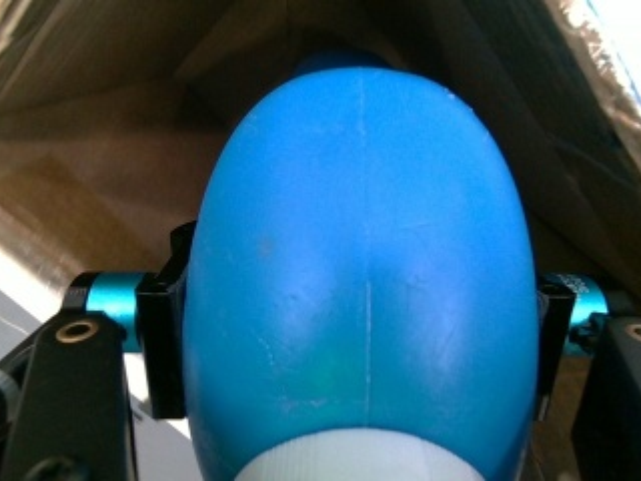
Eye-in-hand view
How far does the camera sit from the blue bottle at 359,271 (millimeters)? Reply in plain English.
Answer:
65mm or so.
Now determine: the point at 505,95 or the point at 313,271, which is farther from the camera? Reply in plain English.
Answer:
I'd go with the point at 505,95.
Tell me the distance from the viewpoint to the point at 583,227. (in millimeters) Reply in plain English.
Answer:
It's about 128mm away.
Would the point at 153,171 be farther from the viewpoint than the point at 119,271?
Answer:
yep
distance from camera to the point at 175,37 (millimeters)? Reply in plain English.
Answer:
It's roughly 162mm from the lens.
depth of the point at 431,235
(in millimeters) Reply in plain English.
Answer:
I'd say 67mm.
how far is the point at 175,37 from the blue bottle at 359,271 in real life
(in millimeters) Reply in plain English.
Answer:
The distance is about 141mm.
